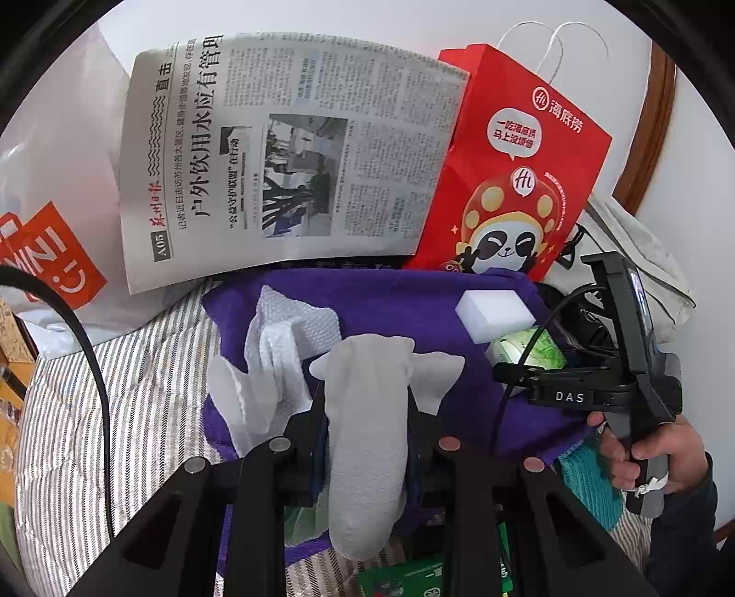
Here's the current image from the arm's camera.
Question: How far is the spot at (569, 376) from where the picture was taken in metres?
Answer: 0.155 metres.

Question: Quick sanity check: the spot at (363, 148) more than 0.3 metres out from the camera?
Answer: No.

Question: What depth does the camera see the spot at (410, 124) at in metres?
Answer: 0.189 metres.

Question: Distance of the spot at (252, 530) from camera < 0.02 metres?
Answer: No.

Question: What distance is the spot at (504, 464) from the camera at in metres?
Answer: 0.070 metres.

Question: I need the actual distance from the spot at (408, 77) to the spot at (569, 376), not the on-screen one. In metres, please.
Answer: 0.254 metres.

